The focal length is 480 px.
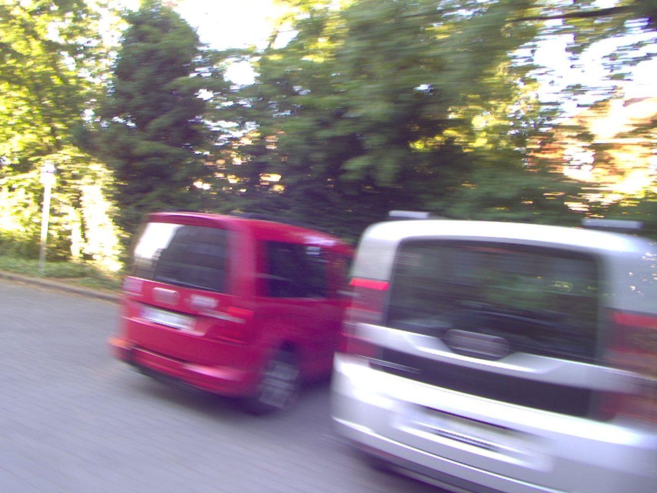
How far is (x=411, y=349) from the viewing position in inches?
121

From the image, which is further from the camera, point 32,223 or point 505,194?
point 32,223

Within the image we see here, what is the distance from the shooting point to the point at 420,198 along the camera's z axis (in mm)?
9029

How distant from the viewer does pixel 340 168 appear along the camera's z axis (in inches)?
367

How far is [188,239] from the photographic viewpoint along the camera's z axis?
441 centimetres

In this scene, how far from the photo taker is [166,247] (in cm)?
439

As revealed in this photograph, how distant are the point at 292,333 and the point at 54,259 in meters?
13.9

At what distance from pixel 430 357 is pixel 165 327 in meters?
2.48

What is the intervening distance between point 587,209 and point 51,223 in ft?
47.1

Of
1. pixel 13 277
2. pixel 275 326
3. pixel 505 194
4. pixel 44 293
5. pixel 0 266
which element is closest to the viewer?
pixel 275 326

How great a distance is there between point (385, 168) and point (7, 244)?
1311 centimetres

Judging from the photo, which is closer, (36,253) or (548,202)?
(548,202)

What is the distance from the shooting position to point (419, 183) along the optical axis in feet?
28.8

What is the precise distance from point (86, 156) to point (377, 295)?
11.8 meters

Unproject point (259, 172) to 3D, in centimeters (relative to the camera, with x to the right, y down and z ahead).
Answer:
(-155, -157, 1077)

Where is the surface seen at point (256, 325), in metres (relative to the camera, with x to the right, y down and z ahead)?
(-0.63, 0.67, 4.16)

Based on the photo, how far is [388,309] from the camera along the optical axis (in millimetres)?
3251

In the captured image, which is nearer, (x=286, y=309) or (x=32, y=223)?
(x=286, y=309)

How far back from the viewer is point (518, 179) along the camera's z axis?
8226 millimetres

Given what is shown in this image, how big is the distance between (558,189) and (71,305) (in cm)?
898

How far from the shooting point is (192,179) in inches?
470

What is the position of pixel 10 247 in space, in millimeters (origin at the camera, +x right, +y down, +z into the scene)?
(-10306, -2, 14740)

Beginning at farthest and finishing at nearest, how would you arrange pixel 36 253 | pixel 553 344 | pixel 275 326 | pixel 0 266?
pixel 36 253 > pixel 0 266 > pixel 275 326 > pixel 553 344
